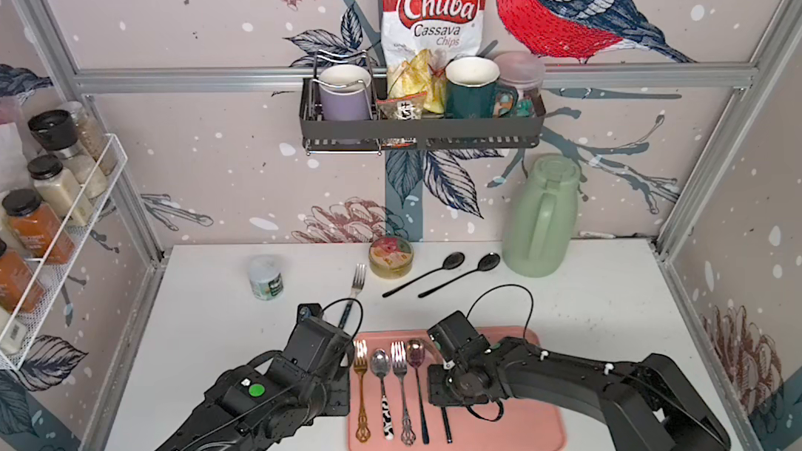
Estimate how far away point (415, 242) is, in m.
1.253
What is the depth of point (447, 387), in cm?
87.0
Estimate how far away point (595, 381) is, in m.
0.575
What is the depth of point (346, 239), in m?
1.267
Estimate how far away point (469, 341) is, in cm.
78.6
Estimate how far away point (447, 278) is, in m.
1.174
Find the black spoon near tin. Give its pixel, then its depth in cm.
(456, 259), 120.3 cm
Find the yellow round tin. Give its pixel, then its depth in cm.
(391, 257), 117.0 cm
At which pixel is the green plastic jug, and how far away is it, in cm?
(538, 230), 102.2 cm
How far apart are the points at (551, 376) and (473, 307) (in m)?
0.303
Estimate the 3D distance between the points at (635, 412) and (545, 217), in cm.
56.2
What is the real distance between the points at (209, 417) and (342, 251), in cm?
76.7
